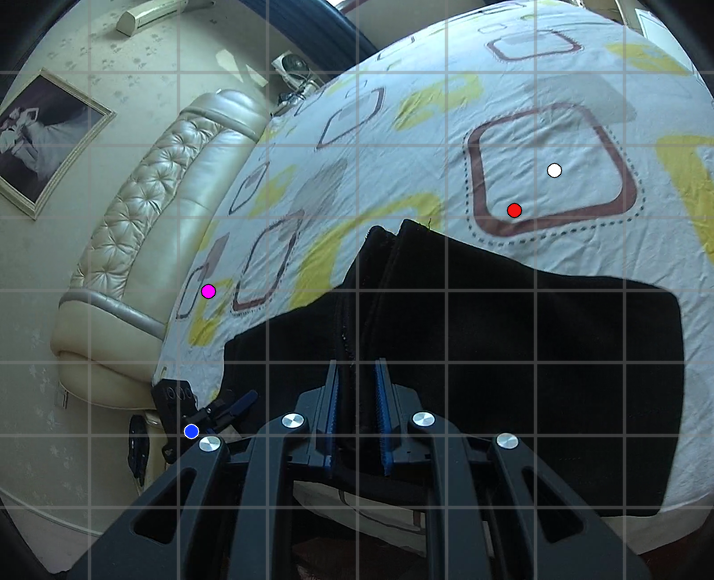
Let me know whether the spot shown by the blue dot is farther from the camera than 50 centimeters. no
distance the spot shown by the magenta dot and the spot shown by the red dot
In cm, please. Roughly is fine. 82 centimeters
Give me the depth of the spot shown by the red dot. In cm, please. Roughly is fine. 23 centimeters
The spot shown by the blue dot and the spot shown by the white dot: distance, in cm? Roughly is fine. 47 centimeters
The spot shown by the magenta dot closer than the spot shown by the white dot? no
